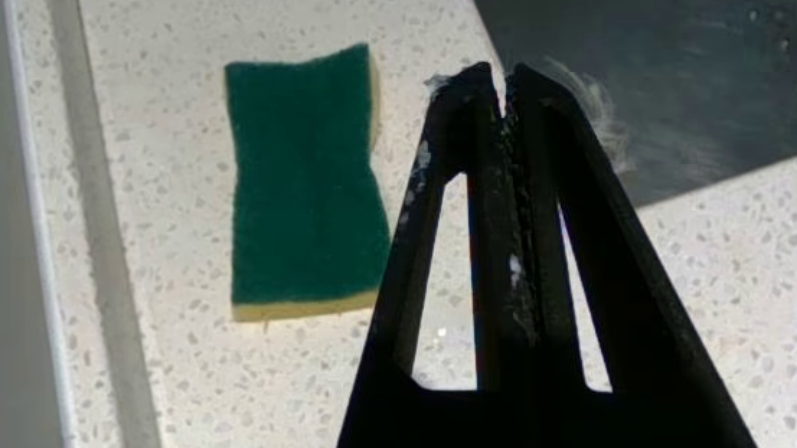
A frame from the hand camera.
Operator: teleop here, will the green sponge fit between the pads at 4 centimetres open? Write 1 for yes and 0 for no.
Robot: 0
